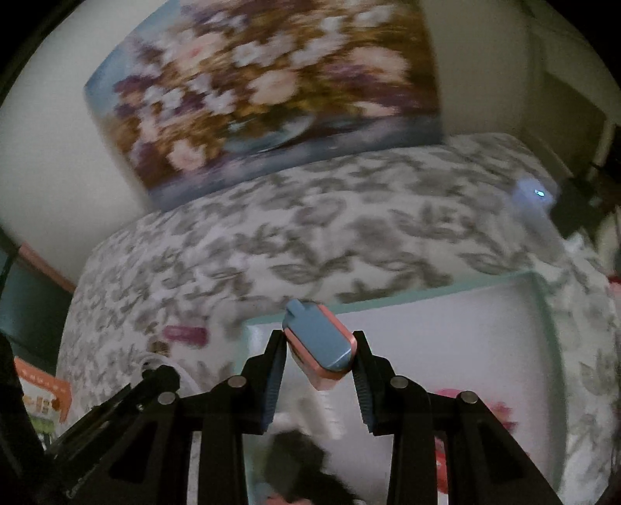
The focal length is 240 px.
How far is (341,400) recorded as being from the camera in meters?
0.187

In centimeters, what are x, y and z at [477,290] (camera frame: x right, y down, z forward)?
(15.0, 1.6, 18.4)

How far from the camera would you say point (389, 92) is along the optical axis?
0.858 ft

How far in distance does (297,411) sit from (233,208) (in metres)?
0.320

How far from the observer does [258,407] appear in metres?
0.069

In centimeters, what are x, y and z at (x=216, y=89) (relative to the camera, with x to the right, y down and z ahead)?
(-15.1, -28.4, 26.5)

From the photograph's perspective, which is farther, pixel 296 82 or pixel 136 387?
pixel 296 82

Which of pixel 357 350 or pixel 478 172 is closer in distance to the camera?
pixel 357 350

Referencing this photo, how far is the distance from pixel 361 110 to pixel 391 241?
0.692 feet

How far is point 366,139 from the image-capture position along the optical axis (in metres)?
0.329

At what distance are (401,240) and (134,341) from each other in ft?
1.384

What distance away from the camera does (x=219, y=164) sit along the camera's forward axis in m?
0.377

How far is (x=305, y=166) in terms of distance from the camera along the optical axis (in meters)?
0.369

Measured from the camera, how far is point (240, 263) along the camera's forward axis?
302 mm

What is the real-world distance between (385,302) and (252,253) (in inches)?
7.27

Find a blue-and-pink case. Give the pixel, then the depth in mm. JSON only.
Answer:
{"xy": [320, 344], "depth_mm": 98}

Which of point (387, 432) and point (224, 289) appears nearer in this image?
point (387, 432)

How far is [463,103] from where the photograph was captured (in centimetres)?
28.9
